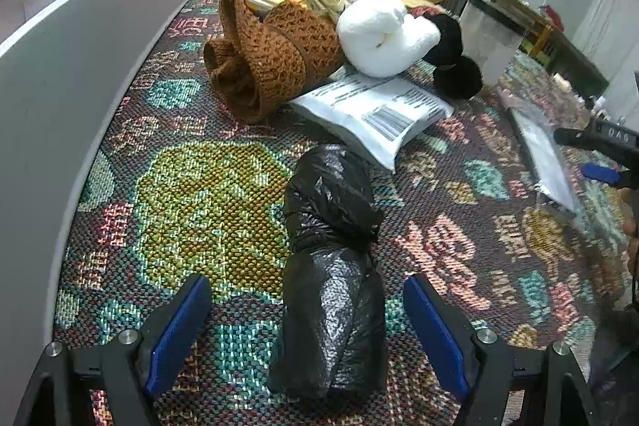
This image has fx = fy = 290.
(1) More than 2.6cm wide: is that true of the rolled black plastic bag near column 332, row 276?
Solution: Yep
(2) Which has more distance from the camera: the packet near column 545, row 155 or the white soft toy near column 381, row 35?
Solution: The packet
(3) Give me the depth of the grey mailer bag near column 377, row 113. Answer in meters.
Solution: 0.206m
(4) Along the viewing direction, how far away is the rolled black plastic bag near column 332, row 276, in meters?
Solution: 0.113m
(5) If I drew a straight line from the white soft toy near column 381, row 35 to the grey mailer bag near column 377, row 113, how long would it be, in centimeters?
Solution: 7.0cm
